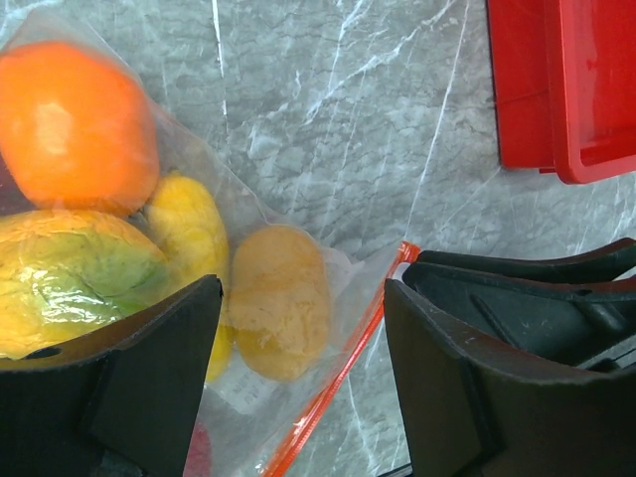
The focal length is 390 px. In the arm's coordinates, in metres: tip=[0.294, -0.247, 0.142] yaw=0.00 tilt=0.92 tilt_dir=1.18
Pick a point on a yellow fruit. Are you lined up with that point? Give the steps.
Yellow fruit: pixel (182, 213)
Going straight down, the gripper lands at: (246, 264)
Error right in the picture: about -0.033 m
Error up in the picture: about 0.029 m
Picture right, in the arm's axes = (cos(yaw), sin(yaw)) = (cos(0.00), sin(0.00)) = (1.000, 0.000)
Picture up, in the arm's axes = (-sin(yaw), cos(yaw)) = (0.000, 1.000)
Move = error right * picture right + error up * picture up = -0.033 * (1.000, 0.000) + 0.029 * (0.000, 1.000) = (-0.033, 0.029) m
Goal = tip + move = (0.294, -0.247) + (-0.033, 0.029) = (0.261, -0.218) m
Distance to move = sqrt((-0.033)^2 + 0.029^2) = 0.044 m
Lined up (within 0.02 m)? 0.044 >= 0.02, so no
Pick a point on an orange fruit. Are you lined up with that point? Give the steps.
Orange fruit: pixel (78, 146)
Going straight down, the gripper lands at: (246, 264)
Error right in the picture: about -0.078 m
Error up in the picture: about 0.055 m
Picture right, in the arm's axes = (cos(yaw), sin(yaw)) = (cos(0.00), sin(0.00)) = (1.000, 0.000)
Picture up, in the arm's axes = (-sin(yaw), cos(yaw)) = (0.000, 1.000)
Move = error right * picture right + error up * picture up = -0.078 * (1.000, 0.000) + 0.055 * (0.000, 1.000) = (-0.078, 0.055) m
Goal = tip + move = (0.294, -0.247) + (-0.078, 0.055) = (0.216, -0.192) m
Distance to move = sqrt((-0.078)^2 + 0.055^2) = 0.095 m
Lined up (within 0.02 m)? 0.095 >= 0.02, so no
